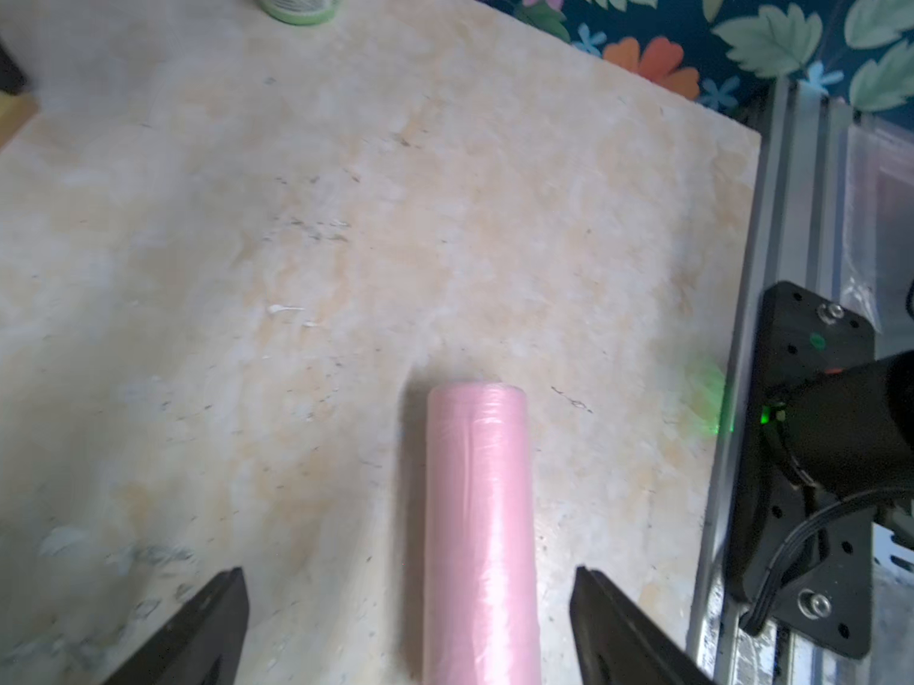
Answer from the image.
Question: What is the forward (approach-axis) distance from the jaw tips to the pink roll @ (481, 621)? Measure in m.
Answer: Around 0.035 metres.

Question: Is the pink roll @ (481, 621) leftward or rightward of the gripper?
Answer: Right.

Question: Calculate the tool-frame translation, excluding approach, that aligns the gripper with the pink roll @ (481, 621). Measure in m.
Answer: 0.025 metres to the right, then 0.066 metres down.

